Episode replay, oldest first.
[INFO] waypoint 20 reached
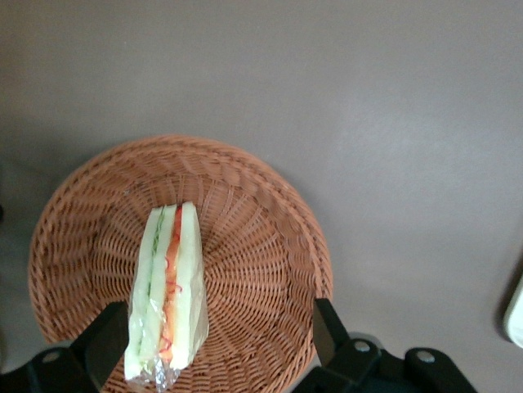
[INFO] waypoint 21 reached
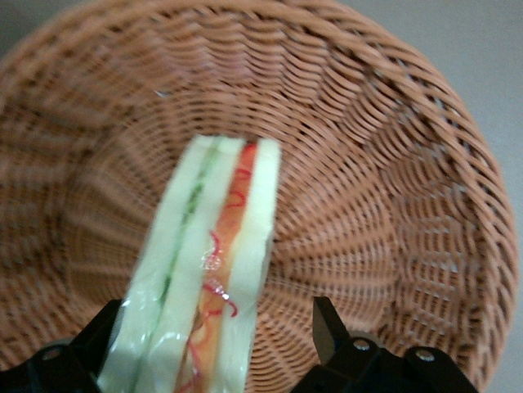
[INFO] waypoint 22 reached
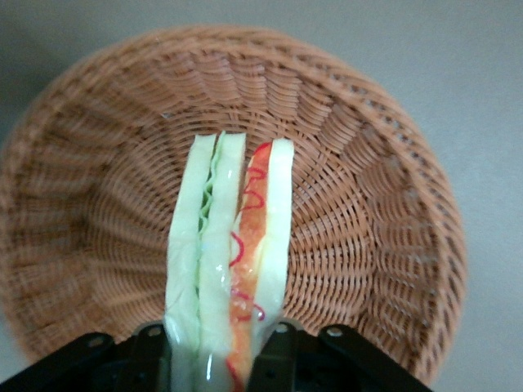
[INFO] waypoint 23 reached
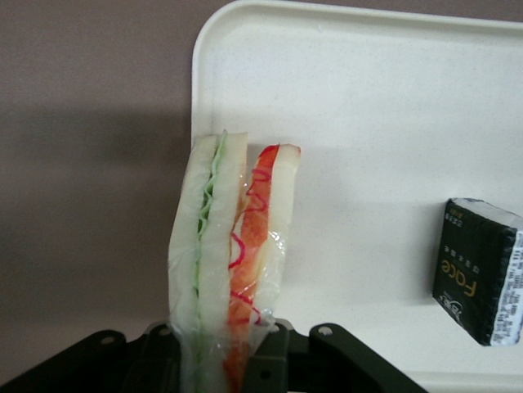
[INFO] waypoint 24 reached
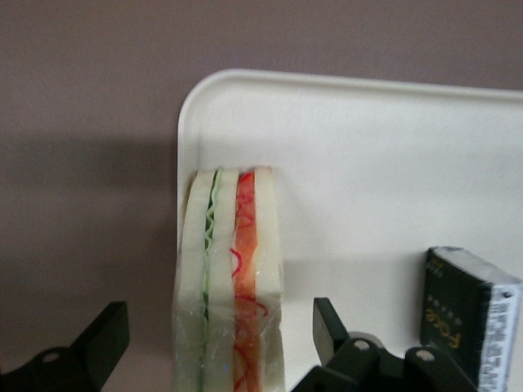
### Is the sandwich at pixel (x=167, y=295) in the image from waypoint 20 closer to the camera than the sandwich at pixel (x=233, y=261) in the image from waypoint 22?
No.

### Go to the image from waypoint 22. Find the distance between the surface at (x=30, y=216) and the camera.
0.205 m.

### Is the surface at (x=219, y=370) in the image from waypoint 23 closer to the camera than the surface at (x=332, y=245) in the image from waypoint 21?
Yes.

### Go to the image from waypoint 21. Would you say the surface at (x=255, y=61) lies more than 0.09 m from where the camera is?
Yes.

